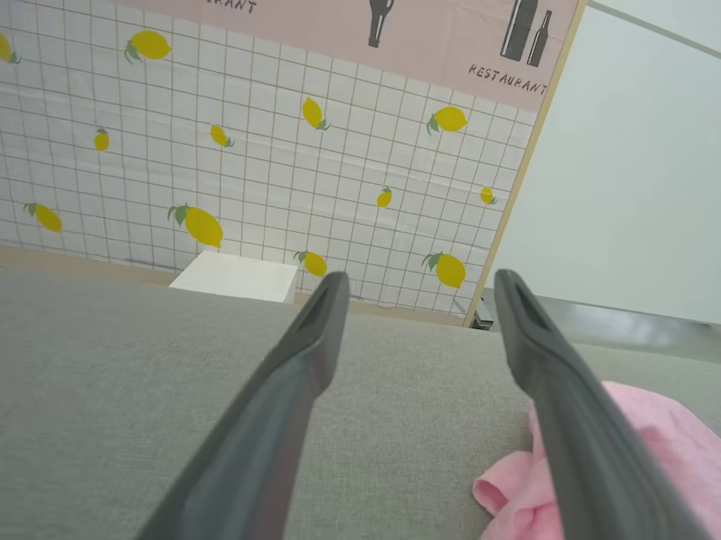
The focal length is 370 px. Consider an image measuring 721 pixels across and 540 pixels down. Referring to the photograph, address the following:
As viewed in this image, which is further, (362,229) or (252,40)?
(362,229)

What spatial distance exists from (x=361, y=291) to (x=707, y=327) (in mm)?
1484

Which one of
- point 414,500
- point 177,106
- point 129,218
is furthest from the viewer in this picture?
point 129,218

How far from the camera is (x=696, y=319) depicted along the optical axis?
45.55 inches

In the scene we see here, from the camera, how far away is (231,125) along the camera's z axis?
0.764 m

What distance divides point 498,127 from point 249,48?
517mm

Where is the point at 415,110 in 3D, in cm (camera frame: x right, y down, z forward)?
(11.3, -33.3, 73.6)

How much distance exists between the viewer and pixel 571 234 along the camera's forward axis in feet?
3.301

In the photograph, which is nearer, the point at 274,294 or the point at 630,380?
the point at 630,380

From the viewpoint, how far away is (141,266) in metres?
0.936

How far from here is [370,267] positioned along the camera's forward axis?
91.1 cm

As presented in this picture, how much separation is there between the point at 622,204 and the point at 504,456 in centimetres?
100.5

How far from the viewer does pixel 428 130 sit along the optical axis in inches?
29.64

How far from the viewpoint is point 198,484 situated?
58 millimetres

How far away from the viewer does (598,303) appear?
112.4 cm

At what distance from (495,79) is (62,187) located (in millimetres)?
952

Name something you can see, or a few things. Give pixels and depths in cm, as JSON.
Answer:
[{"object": "white wheeled partition", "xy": [679, 172], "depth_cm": 90.5}]

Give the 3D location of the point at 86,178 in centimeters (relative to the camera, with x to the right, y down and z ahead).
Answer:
(-58.5, -19.8, 83.1)
